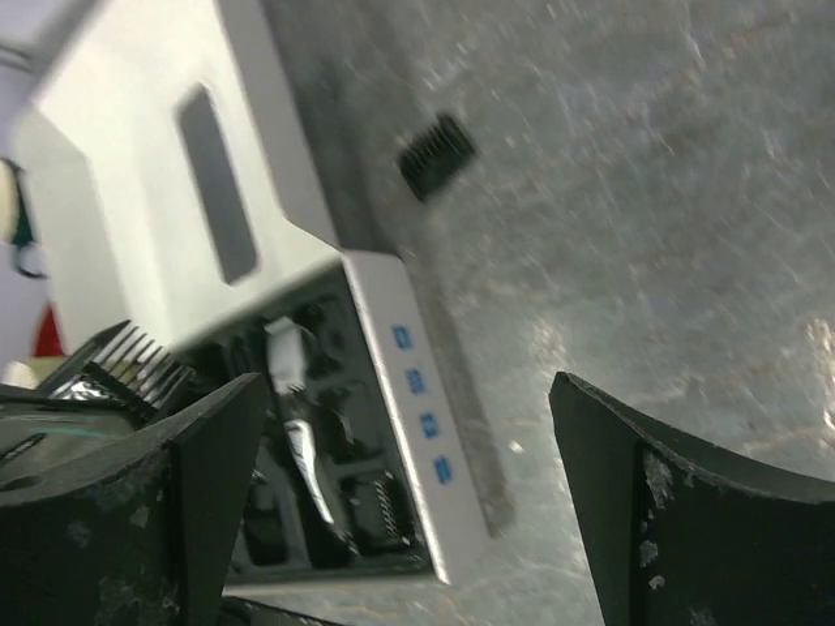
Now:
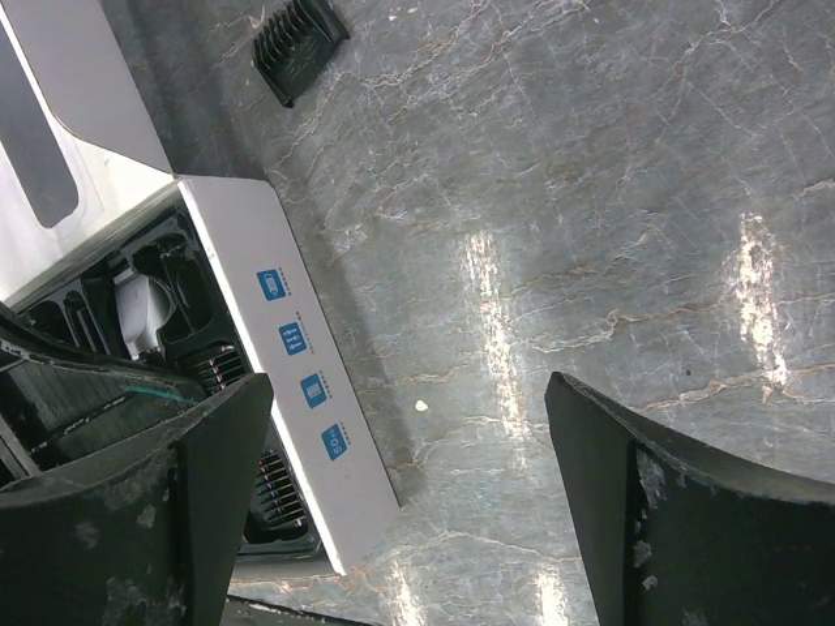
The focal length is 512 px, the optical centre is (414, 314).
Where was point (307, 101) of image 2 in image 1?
[438, 199]
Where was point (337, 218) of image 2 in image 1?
[455, 289]
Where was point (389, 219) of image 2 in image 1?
[498, 291]
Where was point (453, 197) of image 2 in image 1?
[552, 276]
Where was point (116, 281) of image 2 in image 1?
[270, 330]
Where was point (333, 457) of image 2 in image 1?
[441, 482]
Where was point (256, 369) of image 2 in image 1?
[389, 402]
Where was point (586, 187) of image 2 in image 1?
[662, 272]
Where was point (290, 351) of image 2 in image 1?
[413, 391]
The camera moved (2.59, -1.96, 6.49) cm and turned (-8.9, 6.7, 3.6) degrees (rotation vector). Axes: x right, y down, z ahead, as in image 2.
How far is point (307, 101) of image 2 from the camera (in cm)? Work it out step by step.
Same point in image 1: (438, 199)
Lens distortion: small
Corrected for the turn = (438, 199) rotated by (8.9, -6.7, -3.6) degrees = (367, 112)
Shift in x = 367 - 307 = 60 px
Pixels from centre = 367 - 414 = -47 px
Depth = (focal length × move right - pixels from centre × move ahead) / shift = (512 × 2.59 - (-47) × 6.49) / 60 = (1326.08 - (-305.03)) / 60 = 1631.11 / 60 = 27.2 cm
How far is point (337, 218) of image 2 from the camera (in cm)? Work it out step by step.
Same point in image 1: (455, 289)
Lens distortion: small
Corrected for the turn = (455, 289) rotated by (8.9, -6.7, -3.6) degrees = (391, 207)
Shift in x = 391 - 337 = 54 px
Pixels from centre = 391 - 414 = -23 px
Depth = (focal length × move right - pixels from centre × move ahead) / shift = (512 × 2.59 - (-23) × 6.49) / 54 = (1326.08 - (-149.27)) / 54 = 1475.35 / 54 = 27.3 cm
